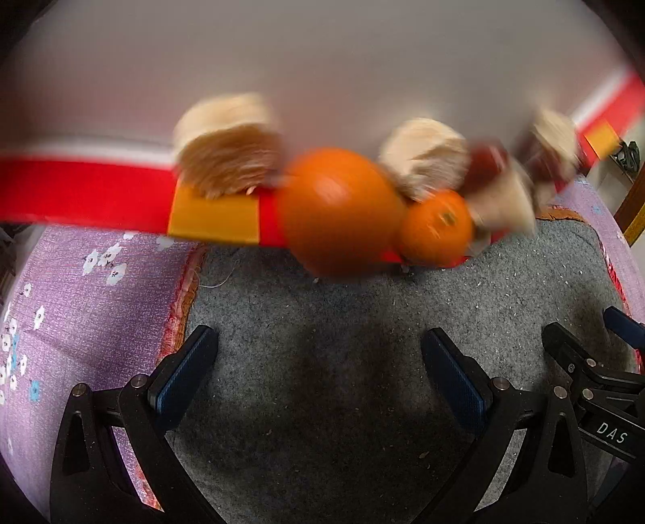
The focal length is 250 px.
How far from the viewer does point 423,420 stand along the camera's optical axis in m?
0.088

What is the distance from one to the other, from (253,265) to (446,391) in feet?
0.375

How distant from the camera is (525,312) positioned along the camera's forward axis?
4.52 inches

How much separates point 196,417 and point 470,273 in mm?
168

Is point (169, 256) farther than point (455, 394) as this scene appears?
Yes

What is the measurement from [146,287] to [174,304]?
0.038 metres

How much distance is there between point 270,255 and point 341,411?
8.9cm

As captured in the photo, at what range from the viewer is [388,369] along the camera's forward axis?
0.103 meters

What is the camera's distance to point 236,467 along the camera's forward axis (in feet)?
0.248

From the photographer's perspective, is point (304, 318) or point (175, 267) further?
point (175, 267)

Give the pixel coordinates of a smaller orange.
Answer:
(437, 229)

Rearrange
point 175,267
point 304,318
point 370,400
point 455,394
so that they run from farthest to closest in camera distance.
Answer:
point 175,267
point 304,318
point 370,400
point 455,394

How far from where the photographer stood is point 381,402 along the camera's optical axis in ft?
0.311

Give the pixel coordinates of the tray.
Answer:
(89,192)

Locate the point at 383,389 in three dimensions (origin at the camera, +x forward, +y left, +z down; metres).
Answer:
(0.098, -0.029, 0.056)

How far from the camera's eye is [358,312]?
0.394 feet

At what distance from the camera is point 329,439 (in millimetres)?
86

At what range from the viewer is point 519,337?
10.7cm

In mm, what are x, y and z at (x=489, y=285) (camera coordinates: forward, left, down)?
(127, -105, 14)
